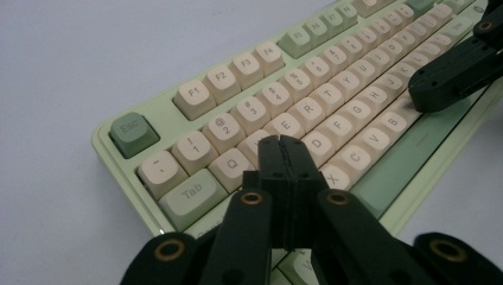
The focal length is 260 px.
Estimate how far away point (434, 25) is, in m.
0.210
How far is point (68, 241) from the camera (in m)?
0.132
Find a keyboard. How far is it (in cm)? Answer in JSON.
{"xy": [311, 87], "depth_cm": 16.1}
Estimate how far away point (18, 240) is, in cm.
13.1
